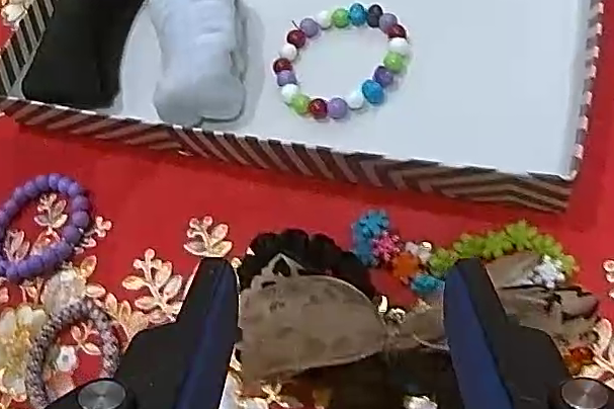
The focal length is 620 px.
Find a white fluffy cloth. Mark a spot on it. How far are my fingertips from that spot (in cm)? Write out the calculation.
Where the fingertips would meet: at (336, 289), depth ≈ 12.9 cm
White fluffy cloth: at (198, 18), depth ≈ 30.4 cm
Ahead = object depth - fingertip depth = 30.4 - 12.9 = 17.5 cm
Right of the fingertips ≈ -6.7 cm
Down from the fingertips ≈ -8.6 cm
Distance = √(ahead² + right² + down²) = √(17.5² + (-6.7)² + (-8.6)²) = 20.6 cm
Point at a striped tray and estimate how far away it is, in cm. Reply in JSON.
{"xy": [338, 165], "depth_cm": 26.2}
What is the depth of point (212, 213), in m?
0.293
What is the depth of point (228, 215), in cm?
29.0
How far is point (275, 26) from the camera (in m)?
0.342
